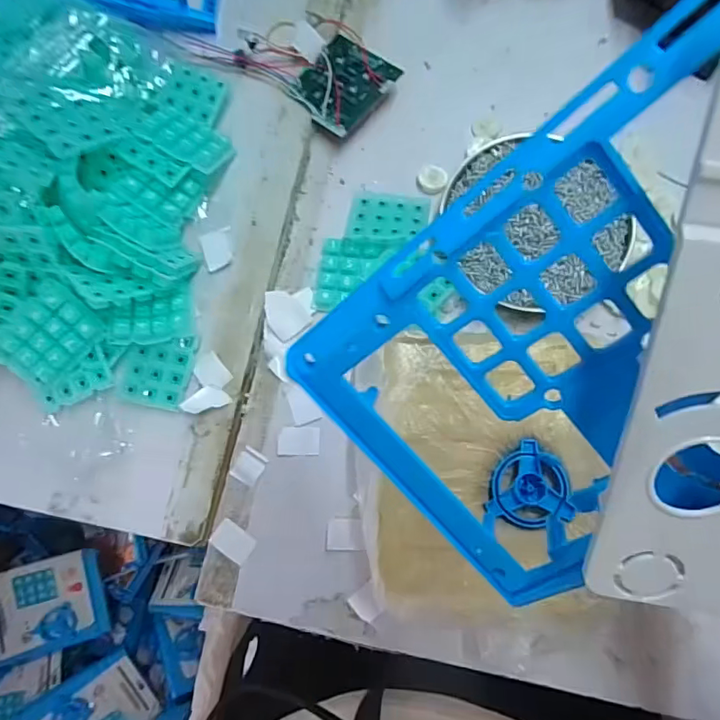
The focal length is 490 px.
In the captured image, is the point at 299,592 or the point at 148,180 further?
the point at 148,180

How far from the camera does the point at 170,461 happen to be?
13.58 inches

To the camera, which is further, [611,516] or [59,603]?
[59,603]

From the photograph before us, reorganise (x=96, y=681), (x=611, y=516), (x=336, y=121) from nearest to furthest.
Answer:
1. (x=611, y=516)
2. (x=336, y=121)
3. (x=96, y=681)

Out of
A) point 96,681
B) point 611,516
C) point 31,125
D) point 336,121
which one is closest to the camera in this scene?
point 611,516

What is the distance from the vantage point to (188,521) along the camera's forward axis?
1.113 ft

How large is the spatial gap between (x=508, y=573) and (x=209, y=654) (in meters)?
0.524

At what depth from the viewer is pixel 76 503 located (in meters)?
0.350

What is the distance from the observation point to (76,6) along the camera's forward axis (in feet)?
1.248

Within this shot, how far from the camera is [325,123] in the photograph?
396 mm

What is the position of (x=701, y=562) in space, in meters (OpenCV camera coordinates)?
(0.091, 0.054, 0.126)

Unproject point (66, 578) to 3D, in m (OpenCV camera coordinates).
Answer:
(-0.444, 0.333, 0.750)

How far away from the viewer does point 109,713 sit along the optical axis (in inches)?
29.33

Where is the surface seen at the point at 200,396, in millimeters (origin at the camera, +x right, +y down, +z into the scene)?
(-113, 26, 351)

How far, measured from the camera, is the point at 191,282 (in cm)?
37.1

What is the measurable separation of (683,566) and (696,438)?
0.136 ft

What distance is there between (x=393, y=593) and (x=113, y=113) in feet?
1.233

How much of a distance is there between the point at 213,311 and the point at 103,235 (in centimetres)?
8.5

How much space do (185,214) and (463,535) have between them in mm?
315

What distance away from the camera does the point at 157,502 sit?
13.39 inches

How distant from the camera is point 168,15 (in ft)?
1.368

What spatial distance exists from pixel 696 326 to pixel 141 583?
0.898 metres

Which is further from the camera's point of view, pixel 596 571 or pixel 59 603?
pixel 59 603
